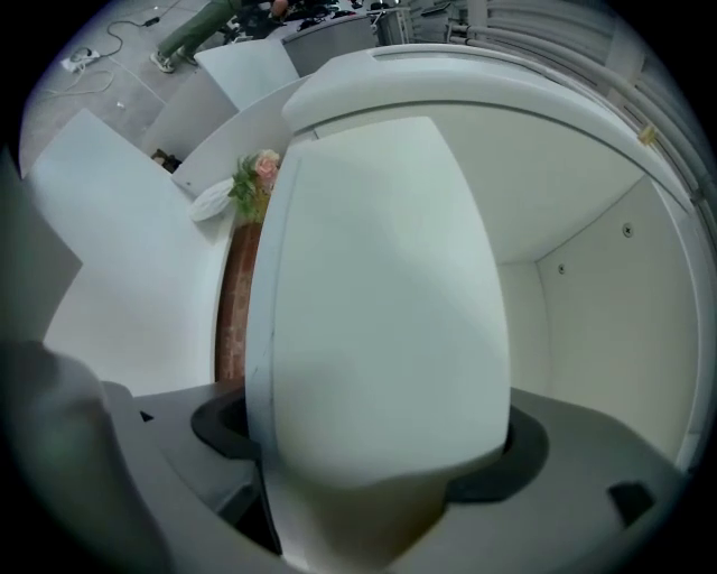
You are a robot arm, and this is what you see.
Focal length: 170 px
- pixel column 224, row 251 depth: 49.3 centimetres
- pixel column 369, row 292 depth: 6.1 centimetres
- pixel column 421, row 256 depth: 6.1 centimetres
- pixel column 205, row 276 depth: 48.4 centimetres
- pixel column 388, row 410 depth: 5.0 centimetres
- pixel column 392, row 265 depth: 6.2 centimetres
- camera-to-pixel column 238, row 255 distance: 52.1 centimetres
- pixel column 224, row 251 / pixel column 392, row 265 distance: 65.7 centimetres
